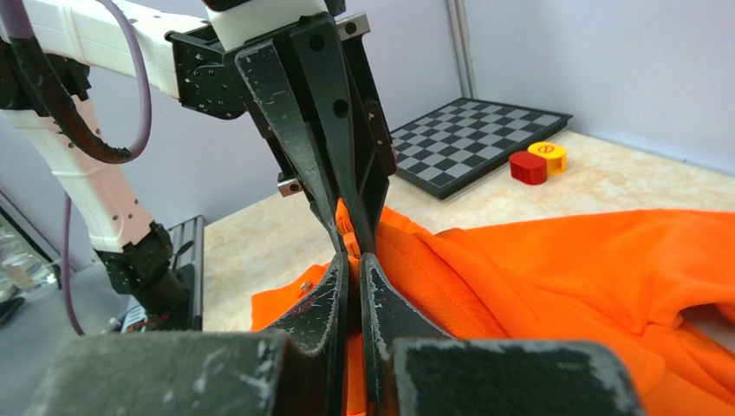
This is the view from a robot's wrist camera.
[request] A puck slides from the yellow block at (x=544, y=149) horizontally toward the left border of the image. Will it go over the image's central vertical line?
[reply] yes
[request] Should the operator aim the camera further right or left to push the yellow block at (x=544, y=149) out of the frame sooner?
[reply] left
